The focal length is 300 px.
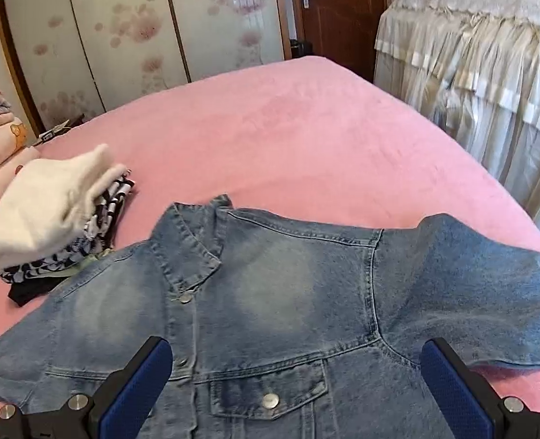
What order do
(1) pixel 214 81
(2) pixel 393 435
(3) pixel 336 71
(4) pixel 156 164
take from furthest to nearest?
(1) pixel 214 81 → (3) pixel 336 71 → (4) pixel 156 164 → (2) pixel 393 435

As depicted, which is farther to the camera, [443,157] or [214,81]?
[214,81]

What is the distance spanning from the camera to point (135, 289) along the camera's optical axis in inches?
15.42

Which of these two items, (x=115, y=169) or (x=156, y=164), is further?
(x=156, y=164)

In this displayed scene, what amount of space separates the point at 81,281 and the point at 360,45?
2965mm

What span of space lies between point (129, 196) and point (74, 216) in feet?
0.679

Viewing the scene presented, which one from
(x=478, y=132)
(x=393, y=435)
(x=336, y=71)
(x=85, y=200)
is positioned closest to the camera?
(x=393, y=435)

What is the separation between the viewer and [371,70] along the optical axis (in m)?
2.619

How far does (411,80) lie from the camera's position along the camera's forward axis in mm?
1262

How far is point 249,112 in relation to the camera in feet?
2.789

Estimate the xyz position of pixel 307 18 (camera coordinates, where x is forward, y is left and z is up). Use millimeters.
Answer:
(2251, -297, 1852)

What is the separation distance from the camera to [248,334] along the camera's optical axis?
1.052 feet

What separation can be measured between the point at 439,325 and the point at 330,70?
1096mm

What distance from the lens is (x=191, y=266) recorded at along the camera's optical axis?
40.8 centimetres

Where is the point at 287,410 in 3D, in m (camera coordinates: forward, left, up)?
(0.243, -0.014, -0.182)

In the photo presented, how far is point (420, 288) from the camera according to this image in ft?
0.953

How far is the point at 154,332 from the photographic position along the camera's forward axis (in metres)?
0.338

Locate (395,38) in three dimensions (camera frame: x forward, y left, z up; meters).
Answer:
(1.370, -0.683, 1.067)

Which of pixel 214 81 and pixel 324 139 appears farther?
pixel 214 81

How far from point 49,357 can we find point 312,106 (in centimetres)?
82.4

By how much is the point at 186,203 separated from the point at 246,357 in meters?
0.332

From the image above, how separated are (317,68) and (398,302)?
112.2 cm

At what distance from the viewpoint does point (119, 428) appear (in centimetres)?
6.1
